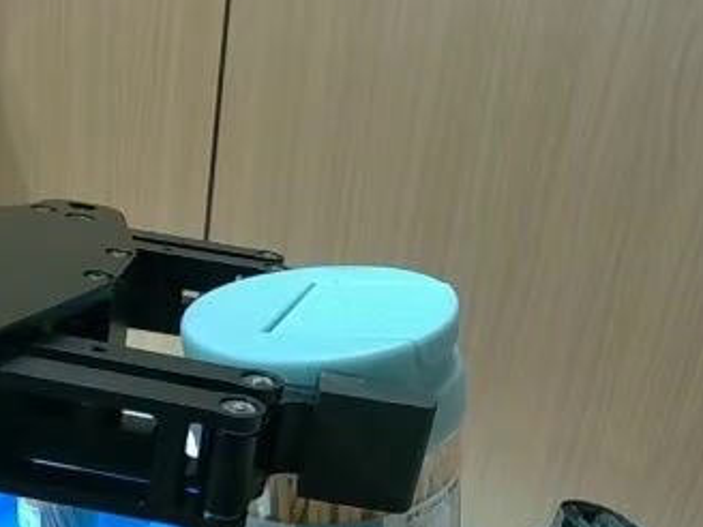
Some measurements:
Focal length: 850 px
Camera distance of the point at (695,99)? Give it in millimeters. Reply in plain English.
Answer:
The range from the camera to the point at (695,99) is 479mm.
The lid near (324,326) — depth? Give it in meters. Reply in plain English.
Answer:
The lid near (324,326) has a depth from the camera of 0.129m.
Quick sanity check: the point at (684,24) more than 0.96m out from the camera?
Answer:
no
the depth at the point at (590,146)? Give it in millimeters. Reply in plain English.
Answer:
The point at (590,146) appears at a camera distance of 515mm.
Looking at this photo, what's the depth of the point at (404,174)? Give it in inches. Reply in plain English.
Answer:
The camera is separated from the point at (404,174) by 23.1in.
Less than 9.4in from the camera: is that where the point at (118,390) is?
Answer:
yes
